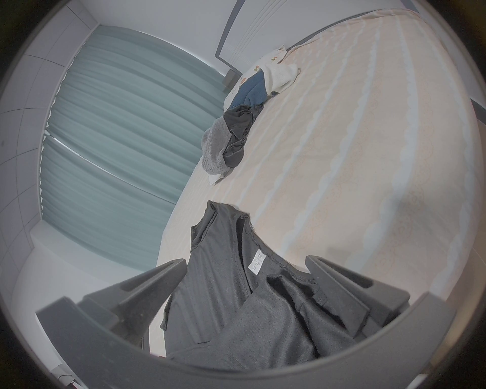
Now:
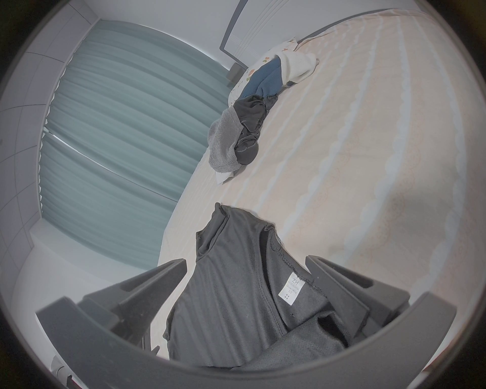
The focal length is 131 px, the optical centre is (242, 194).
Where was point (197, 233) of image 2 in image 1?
[192, 228]
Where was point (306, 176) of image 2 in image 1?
[273, 175]
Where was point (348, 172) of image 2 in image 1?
[302, 170]
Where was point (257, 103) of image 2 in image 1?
[244, 112]
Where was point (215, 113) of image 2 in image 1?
[212, 118]
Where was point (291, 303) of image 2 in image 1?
[256, 273]
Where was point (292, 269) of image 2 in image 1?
[259, 247]
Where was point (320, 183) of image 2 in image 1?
[282, 180]
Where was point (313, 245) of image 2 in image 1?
[273, 227]
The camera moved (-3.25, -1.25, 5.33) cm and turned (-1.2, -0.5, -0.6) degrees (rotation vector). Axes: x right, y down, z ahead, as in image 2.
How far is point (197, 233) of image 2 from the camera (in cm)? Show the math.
In image 1: (192, 228)
Lens distortion: small
With the camera's turn undone = (192, 228) rotated by (1.2, 0.5, 0.6) degrees = (193, 224)
Disparity in y = 224 - 233 = -9 px, too small to triangulate
Depth ≈ 35.4 cm
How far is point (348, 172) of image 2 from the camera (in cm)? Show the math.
In image 1: (302, 170)
Lens distortion: too large to triangulate
Depth ≈ 12.4 cm
